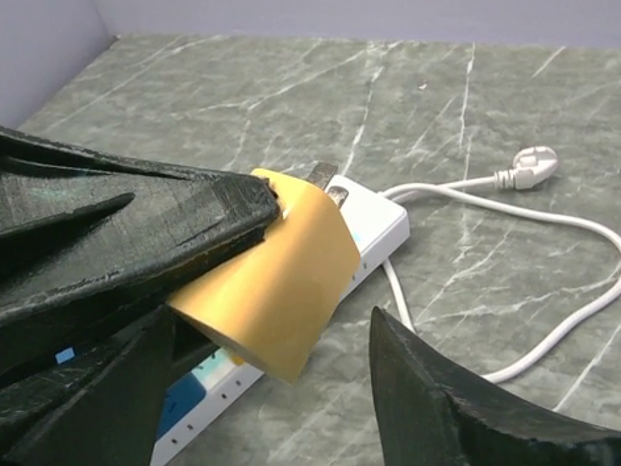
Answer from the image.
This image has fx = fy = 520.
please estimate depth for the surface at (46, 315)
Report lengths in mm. 105 mm
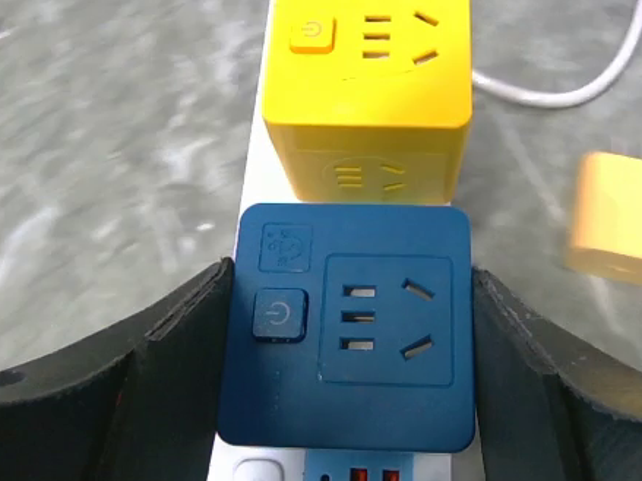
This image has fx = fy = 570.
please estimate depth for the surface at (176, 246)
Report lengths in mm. 248 mm
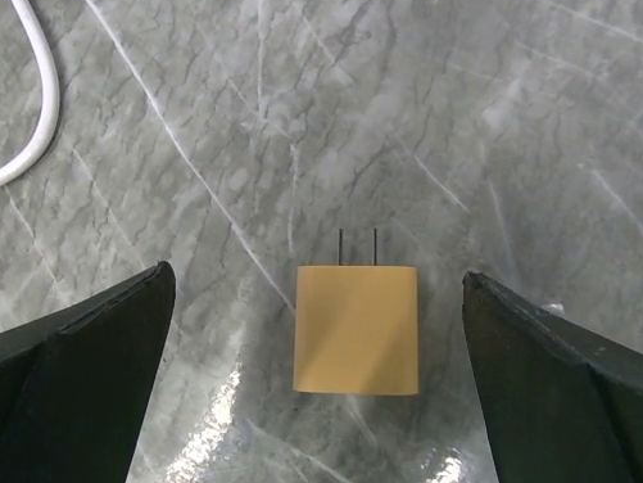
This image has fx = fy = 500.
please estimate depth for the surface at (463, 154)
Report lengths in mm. 198 mm
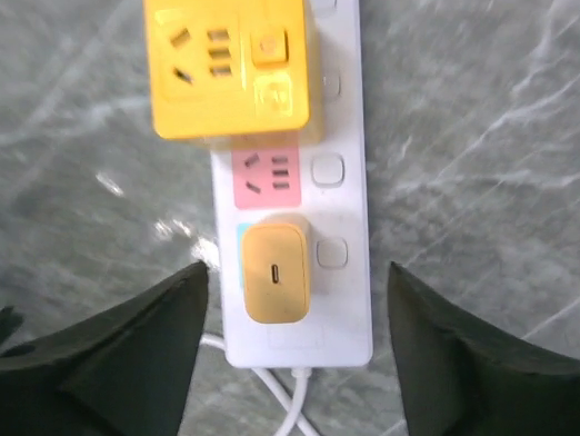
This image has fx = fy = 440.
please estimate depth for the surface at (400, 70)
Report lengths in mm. 238 mm
